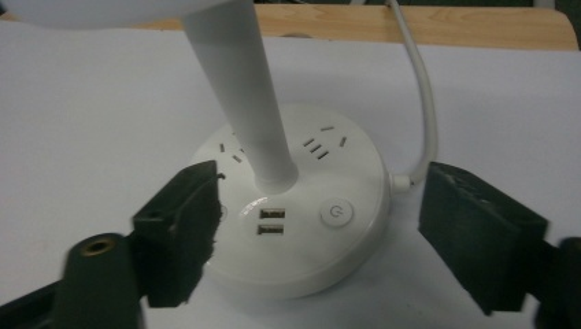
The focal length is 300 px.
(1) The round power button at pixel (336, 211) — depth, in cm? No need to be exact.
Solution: 15 centimetres
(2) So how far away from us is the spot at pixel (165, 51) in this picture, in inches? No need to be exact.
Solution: 12 inches
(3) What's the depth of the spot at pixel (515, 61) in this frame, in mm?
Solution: 227 millimetres
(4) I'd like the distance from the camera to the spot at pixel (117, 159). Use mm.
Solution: 236 millimetres
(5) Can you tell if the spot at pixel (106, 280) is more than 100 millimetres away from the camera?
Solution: No
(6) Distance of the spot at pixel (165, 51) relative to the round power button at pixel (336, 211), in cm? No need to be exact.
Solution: 27 centimetres
